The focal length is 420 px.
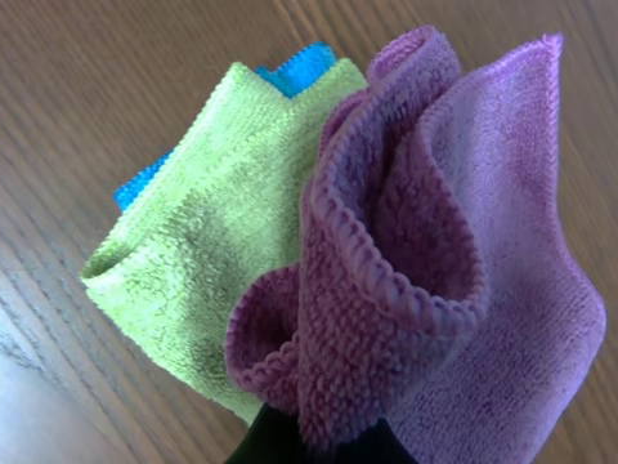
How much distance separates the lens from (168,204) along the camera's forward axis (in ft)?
0.454

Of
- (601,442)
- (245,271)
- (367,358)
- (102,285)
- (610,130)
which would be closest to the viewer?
(367,358)

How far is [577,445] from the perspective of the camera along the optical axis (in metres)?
0.276

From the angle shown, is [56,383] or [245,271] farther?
[56,383]

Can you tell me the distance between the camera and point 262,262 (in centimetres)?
15.3

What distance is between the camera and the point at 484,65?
26.4 cm

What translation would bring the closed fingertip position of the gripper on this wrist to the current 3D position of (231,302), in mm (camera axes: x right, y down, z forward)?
(-27, -9, 53)

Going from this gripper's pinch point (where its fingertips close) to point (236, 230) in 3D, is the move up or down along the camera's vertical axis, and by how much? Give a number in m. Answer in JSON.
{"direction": "up", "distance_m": 0.035}

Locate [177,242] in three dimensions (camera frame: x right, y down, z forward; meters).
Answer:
(-0.042, 0.004, 0.135)

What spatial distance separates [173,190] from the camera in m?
0.140

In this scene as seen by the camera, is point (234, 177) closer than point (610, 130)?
Yes

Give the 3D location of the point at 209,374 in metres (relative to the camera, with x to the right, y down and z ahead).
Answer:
(-0.036, 0.051, 0.148)

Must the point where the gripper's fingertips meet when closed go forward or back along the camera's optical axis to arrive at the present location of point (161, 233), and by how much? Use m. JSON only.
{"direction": "forward", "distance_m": 0.038}

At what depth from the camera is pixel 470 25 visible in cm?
26.2

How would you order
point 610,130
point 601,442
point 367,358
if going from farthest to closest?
1. point 610,130
2. point 601,442
3. point 367,358

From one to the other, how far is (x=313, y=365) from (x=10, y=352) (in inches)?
6.17

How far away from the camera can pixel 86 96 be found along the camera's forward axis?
0.593 feet

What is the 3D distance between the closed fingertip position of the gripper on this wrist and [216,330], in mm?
61

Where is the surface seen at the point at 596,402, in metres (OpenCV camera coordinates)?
(0.199, 0.118, 0.284)

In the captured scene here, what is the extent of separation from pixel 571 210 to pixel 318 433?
0.948 ft

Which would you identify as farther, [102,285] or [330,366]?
[102,285]

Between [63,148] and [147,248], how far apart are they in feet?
0.269

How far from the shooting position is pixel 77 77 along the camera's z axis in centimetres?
18.0

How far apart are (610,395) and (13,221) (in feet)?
1.227

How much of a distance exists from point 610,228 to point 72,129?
0.345 meters

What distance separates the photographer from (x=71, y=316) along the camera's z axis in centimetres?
17.5

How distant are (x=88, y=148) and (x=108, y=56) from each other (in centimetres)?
4.3
